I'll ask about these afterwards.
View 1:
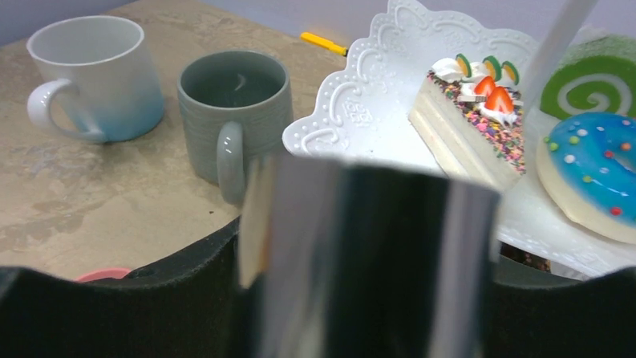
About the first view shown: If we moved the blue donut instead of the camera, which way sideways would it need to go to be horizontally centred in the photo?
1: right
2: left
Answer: 2
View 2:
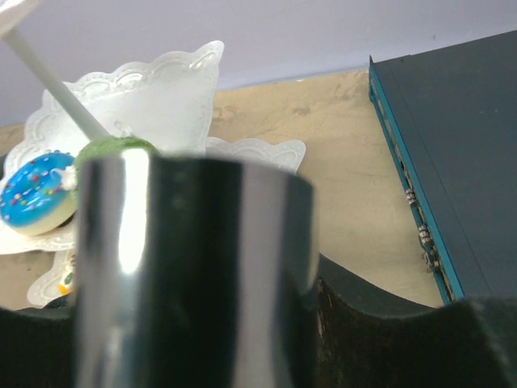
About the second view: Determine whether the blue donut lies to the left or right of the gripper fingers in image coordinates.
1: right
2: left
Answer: 2
